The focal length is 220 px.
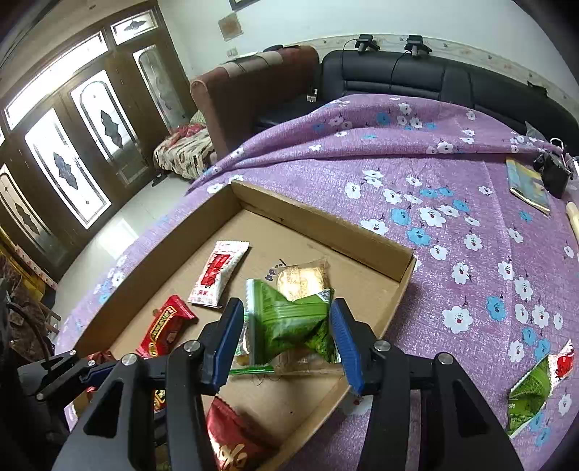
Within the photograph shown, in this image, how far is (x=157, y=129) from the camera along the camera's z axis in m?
2.281

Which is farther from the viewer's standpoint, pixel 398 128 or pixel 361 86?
pixel 361 86

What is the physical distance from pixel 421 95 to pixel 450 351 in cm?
128.1

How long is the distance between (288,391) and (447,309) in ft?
0.424

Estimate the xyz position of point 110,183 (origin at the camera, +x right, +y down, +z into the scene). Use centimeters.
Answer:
(-221.2, -77.0, 208.1)

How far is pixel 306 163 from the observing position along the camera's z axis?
0.896 ft

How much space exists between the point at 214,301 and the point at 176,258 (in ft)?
0.276

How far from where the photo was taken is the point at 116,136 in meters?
1.894

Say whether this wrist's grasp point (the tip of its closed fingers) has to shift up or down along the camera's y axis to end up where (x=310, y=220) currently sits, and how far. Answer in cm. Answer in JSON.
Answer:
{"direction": "up", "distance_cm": 5.7}

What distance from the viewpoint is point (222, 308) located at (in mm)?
174

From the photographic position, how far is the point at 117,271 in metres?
0.236

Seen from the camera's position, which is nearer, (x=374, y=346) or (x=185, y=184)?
(x=374, y=346)

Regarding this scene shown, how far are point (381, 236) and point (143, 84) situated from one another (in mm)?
3195

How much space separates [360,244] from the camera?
157 millimetres

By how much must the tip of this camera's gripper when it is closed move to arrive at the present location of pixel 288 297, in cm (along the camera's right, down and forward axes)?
(0.0, 0.1, 3.0)

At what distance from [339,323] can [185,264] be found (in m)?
0.183

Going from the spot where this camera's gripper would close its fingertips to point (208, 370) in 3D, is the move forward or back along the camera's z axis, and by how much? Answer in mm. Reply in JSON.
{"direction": "back", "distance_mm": 65}

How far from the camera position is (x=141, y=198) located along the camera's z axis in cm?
221.7

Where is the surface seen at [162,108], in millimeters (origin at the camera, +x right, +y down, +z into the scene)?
(-1637, -1795, 2200)

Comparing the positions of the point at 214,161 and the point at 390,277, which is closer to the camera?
the point at 390,277

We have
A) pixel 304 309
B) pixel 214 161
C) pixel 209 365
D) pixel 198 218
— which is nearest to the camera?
pixel 209 365

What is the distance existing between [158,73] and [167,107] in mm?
539

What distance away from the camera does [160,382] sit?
0.190ft

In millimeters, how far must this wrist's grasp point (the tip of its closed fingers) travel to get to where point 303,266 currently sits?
50

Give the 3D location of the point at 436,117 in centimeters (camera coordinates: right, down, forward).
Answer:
(28.3, -24.1, 29.8)

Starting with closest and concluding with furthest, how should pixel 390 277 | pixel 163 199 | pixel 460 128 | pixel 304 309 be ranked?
pixel 304 309
pixel 390 277
pixel 460 128
pixel 163 199

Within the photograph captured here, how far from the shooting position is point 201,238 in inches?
9.16
